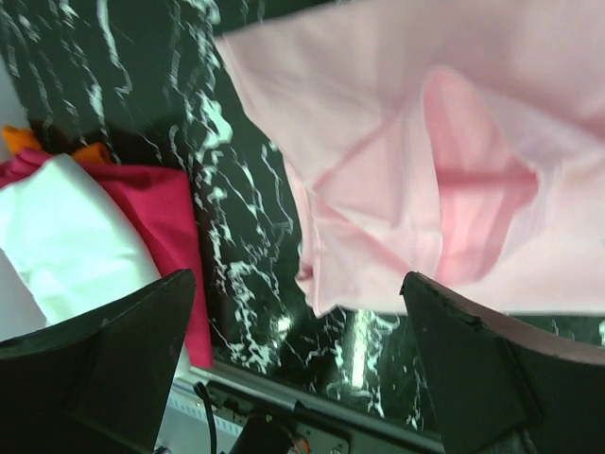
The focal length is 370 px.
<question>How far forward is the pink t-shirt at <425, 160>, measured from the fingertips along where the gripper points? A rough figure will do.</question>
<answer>Roughly 3 inches ahead of the tips.</answer>
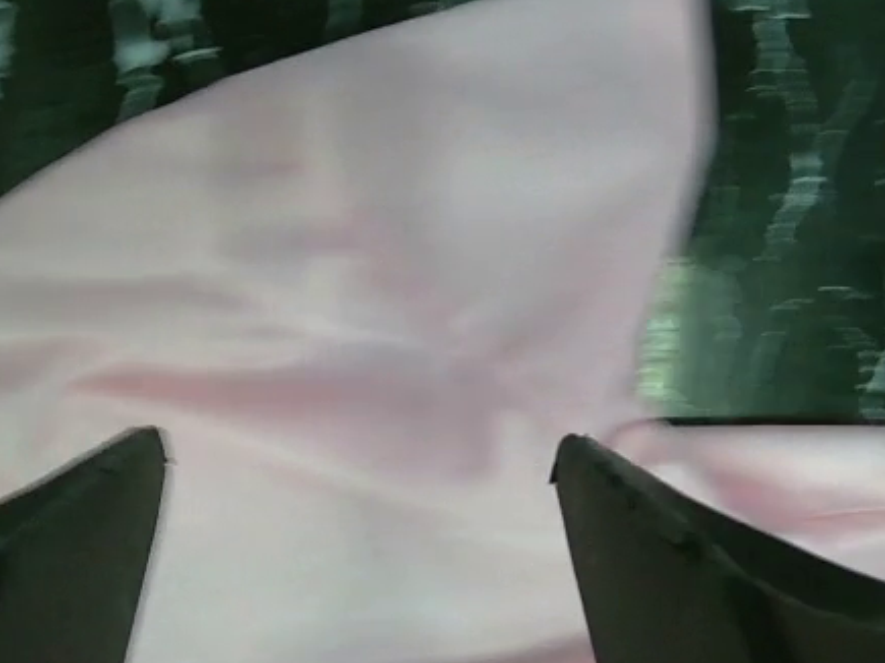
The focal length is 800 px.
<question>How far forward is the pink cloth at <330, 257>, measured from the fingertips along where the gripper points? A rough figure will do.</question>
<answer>Roughly 4 inches ahead of the tips.</answer>
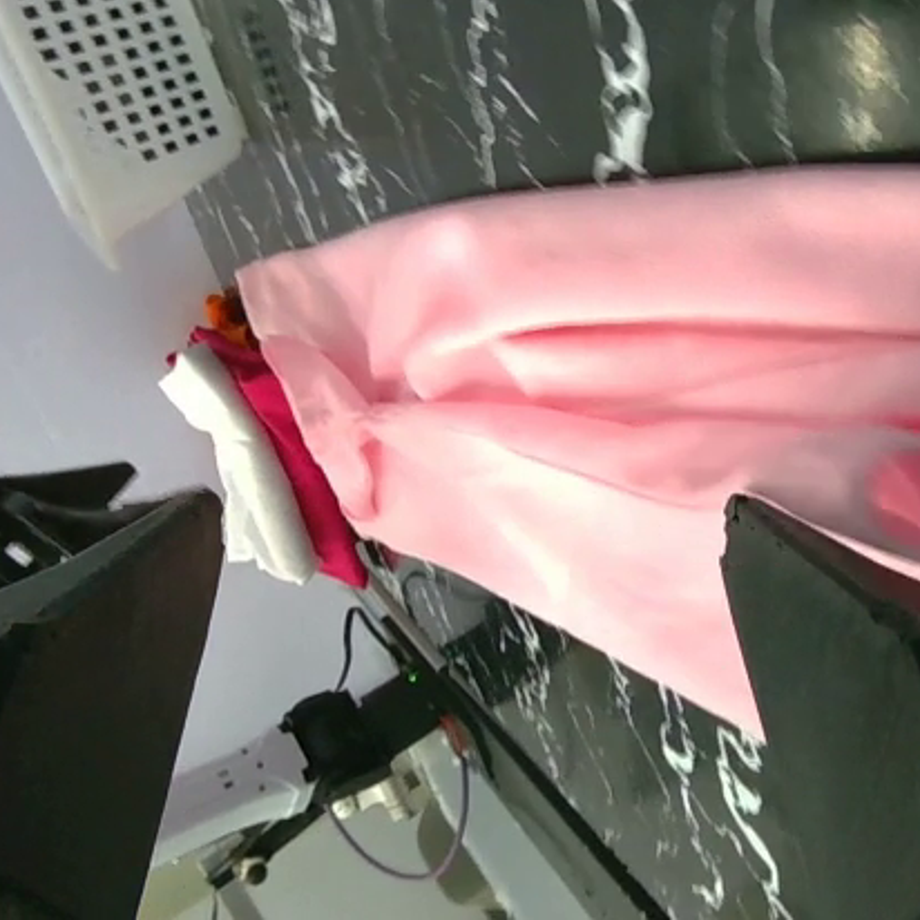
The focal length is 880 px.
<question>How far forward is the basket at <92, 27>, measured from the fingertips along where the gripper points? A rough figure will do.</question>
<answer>Roughly 14 inches ahead of the tips.</answer>
